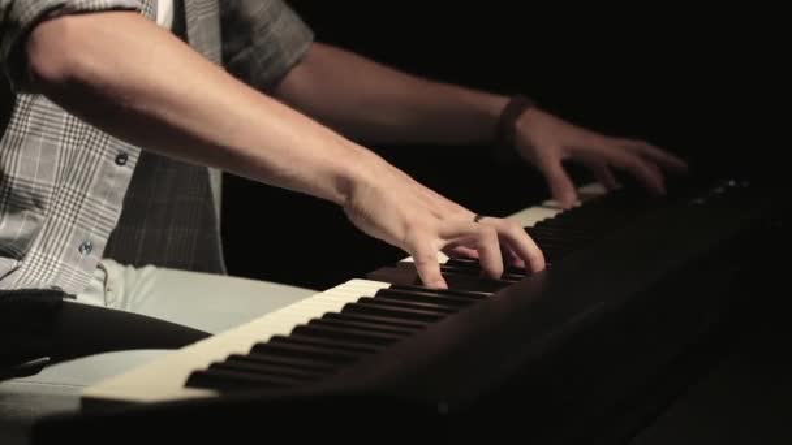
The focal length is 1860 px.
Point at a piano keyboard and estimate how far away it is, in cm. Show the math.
Location: (321, 328)
Edges: (86, 398), (610, 219)
Apparent span = √((610 − 86)² + (398 − 219)²) = 554 px
Real span ≈ 68.0 cm
Depth = focal length × real span ÷ apparent span = 1860 × 68.0 ÷ 554 = 228.3 cm
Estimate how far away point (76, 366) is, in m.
2.68
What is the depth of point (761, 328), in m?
3.44
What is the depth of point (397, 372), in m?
2.09
